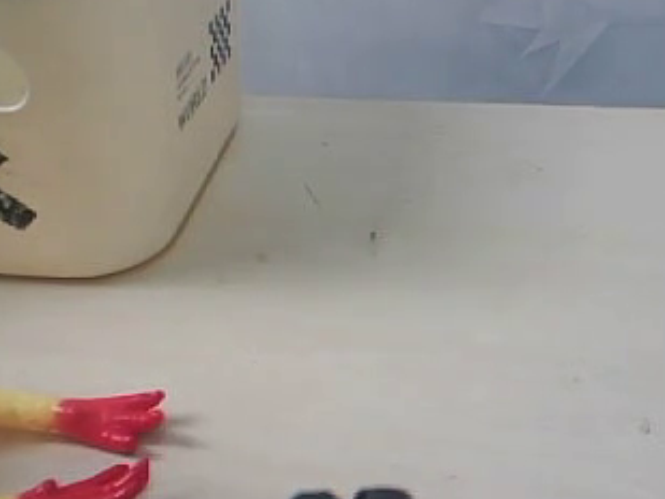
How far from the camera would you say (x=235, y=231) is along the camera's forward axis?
0.551 metres

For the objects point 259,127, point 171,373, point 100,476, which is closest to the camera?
point 100,476

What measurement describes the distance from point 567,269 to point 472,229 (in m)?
0.059

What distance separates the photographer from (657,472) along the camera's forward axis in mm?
386

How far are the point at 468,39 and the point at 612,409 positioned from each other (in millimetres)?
433

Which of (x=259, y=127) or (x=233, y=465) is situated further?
(x=259, y=127)

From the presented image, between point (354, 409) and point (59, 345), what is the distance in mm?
139

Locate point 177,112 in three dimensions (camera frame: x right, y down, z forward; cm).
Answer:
(-7.6, -6.7, 52.2)

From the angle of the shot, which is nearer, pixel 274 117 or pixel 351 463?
pixel 351 463

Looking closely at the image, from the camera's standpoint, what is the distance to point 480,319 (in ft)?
1.556

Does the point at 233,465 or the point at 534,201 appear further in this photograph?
the point at 534,201

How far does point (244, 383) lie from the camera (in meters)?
0.439

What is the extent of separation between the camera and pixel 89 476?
395 millimetres

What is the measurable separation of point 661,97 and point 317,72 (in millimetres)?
259

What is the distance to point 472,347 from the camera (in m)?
0.456

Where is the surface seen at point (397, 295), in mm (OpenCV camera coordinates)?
(30, 22, 494)

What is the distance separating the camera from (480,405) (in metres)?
0.423

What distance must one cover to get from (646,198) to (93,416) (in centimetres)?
31.7

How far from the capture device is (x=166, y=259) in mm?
530

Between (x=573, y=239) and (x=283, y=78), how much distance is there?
0.372m

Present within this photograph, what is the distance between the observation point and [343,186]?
59.2cm

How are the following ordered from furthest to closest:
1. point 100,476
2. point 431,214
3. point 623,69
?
point 623,69 → point 431,214 → point 100,476

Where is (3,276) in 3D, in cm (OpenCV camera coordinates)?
(-16.0, 1.3, 52.1)
